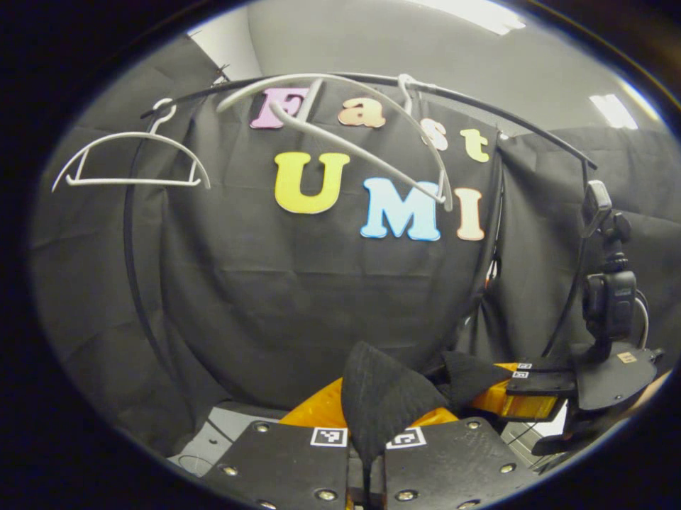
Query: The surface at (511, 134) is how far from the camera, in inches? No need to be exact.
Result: Around 38 in
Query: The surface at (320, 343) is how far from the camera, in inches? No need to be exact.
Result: Around 35 in
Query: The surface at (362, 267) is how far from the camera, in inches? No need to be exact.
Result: Around 36 in
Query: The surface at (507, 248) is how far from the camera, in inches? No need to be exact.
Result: Around 36 in
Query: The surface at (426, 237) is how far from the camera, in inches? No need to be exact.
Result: Around 38 in
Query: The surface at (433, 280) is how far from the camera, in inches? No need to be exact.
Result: Around 37 in
